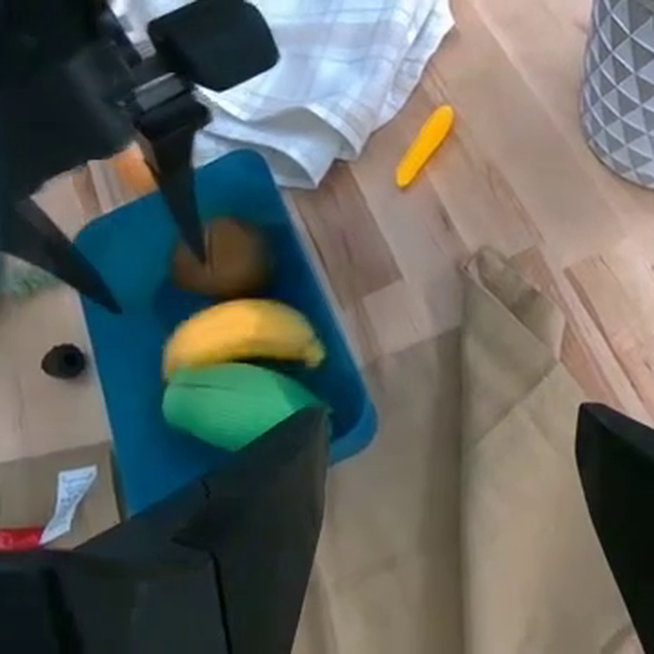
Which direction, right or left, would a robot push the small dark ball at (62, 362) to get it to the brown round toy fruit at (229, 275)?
Right.
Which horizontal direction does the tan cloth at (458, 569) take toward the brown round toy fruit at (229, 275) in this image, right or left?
Left.
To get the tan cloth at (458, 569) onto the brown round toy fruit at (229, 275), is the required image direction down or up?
Up.
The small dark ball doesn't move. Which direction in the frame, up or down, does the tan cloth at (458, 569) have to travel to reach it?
Up.
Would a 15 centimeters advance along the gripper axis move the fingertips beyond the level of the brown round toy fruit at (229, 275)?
No.
